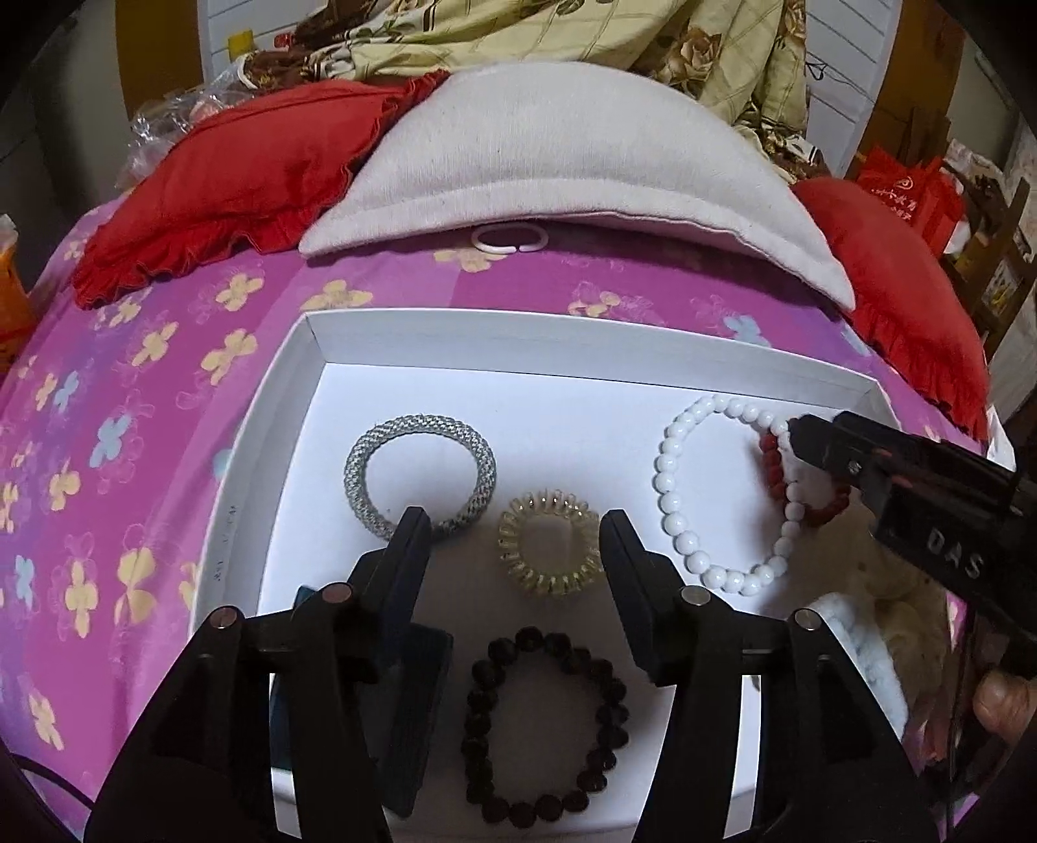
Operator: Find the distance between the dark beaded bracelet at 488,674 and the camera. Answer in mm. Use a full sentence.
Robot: Relative to the camera, the dark beaded bracelet at 488,674 sits at a depth of 111 mm.
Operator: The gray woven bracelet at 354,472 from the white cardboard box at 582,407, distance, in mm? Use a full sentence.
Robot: distance from the gray woven bracelet at 354,472 to the white cardboard box at 582,407 is roughly 102 mm
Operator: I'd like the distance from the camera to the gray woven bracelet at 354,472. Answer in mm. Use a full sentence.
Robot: The distance from the camera to the gray woven bracelet at 354,472 comes out to 149 mm.
